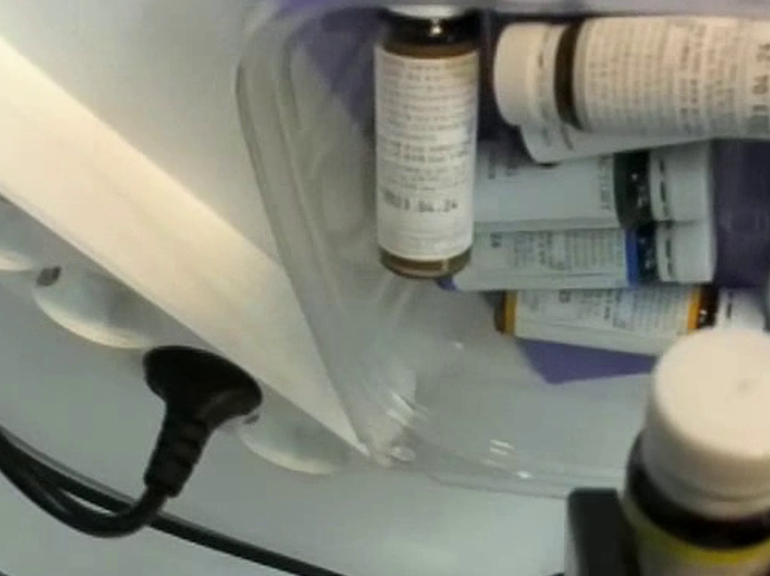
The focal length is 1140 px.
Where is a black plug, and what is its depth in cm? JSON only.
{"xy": [211, 395], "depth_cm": 36.6}
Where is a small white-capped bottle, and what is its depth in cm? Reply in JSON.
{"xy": [631, 321], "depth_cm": 33.2}
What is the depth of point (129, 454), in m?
0.536
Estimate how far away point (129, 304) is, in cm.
36.1
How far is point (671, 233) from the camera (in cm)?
29.9
